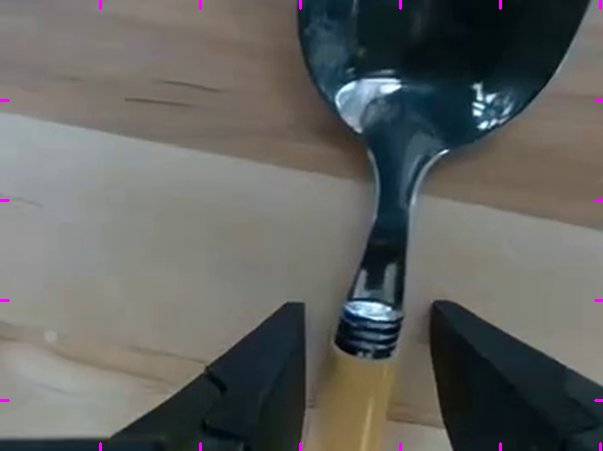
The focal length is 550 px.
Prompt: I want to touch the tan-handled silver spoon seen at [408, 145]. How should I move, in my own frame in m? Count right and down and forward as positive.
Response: [0.004, -0.037, -0.006]

